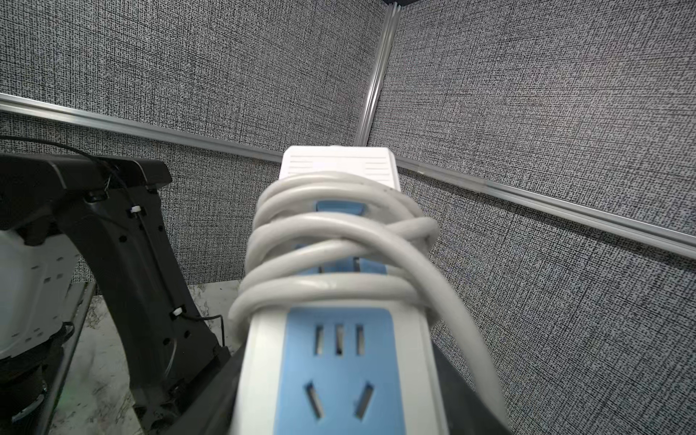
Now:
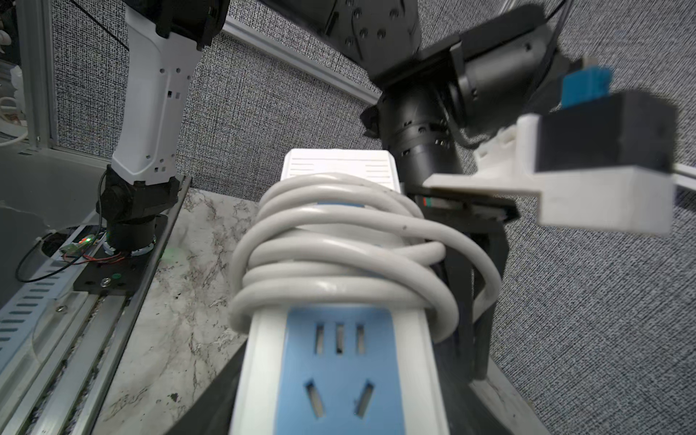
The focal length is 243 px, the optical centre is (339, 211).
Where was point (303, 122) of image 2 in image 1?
[217, 193]
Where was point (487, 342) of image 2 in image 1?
moved
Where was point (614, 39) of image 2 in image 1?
[456, 92]
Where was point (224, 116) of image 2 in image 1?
hidden
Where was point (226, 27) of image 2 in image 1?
[109, 125]
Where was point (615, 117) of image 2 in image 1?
moved
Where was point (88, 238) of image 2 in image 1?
out of view
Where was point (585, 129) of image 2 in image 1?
moved
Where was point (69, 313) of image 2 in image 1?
out of view
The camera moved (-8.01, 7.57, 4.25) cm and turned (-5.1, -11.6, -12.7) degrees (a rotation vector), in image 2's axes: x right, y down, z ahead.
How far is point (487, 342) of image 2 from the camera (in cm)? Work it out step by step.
Same point in image 1: it moved, so can't triangulate
Depth by eye: about 14.1 cm
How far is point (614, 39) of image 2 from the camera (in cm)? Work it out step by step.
Same point in image 1: (456, 92)
Lens distortion: small, but non-square pixels can throw off triangulation
Depth by eye: about 53.6 cm
